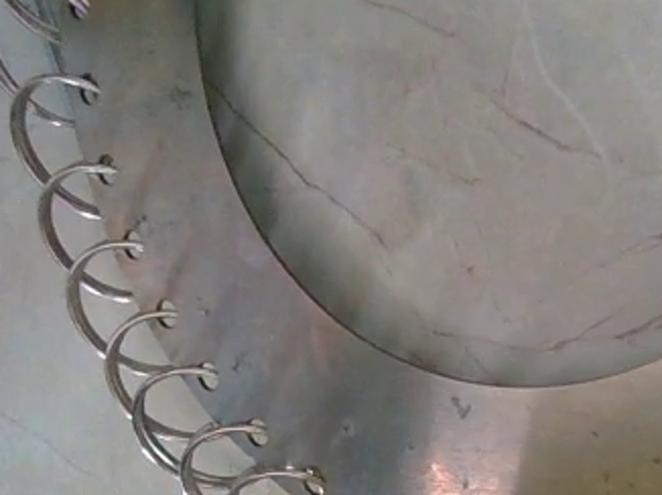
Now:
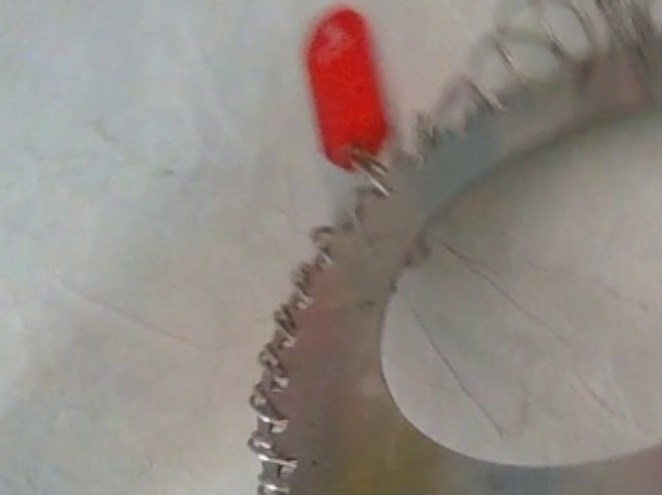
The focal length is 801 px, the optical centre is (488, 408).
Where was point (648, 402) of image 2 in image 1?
[630, 106]
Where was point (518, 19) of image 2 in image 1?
out of view
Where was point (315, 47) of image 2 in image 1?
out of view
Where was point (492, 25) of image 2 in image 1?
out of view
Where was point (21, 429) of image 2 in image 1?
out of view
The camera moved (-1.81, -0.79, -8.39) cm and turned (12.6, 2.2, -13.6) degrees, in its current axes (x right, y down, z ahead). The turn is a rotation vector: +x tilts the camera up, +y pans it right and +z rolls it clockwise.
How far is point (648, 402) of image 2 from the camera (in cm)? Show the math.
In image 1: (630, 106)
Lens distortion: small
With the camera's turn undone = (630, 106) rotated by (-12.6, -2.2, 13.6) degrees = (635, 330)
Shift in y = 330 - 402 = -72 px
Pixels from centre = 330 - 408 = -78 px
Depth = (focal length * move down - pixels from centre * move ahead) / shift = (801 * (-0.79) - (-78) * (-8.39)) / (-72) = (-632.79 - 654.42) / (-72) = -1287.21 / (-72) = 17.9 cm
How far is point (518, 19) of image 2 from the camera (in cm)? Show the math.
In image 1: out of view, so can't triangulate
Depth ≈ 19.7 cm
